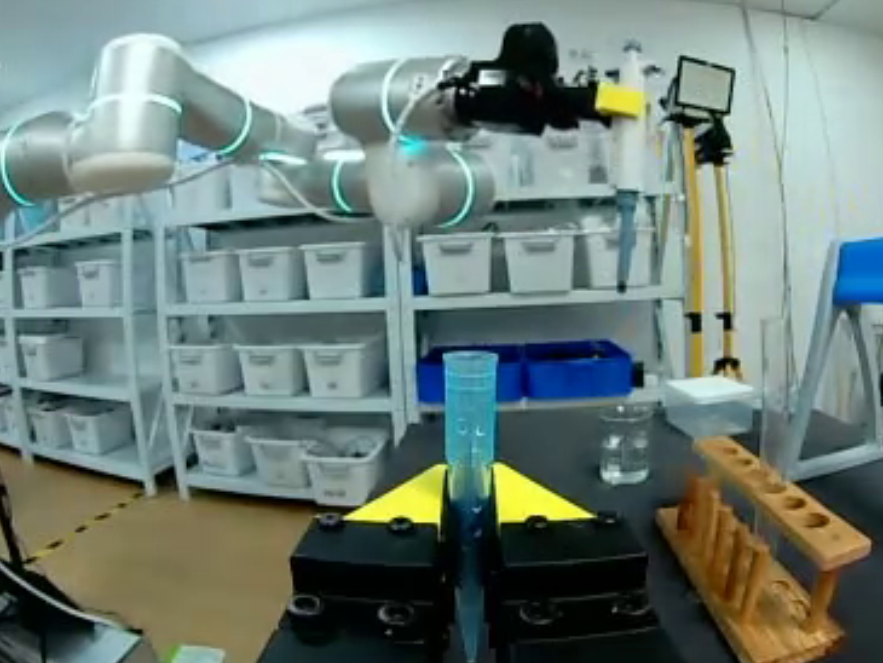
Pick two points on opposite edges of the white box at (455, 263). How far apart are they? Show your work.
Actual size ≈ 25.4 cm
Opposite edges: (424, 263), (489, 263)
Apparent size = 489 - 424 = 65 px
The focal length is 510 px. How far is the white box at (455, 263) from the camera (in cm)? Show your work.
Depth = focal length · actual size / apparent size = 510 · 25.4 / 65 = 199.3 cm
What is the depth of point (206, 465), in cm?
214.5
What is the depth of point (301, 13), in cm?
259.7
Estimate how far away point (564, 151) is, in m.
2.033
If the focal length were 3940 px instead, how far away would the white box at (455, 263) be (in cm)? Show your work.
Depth = focal length · actual size / apparent size = 3940 · 25.4 / 65 = 1539.6 cm
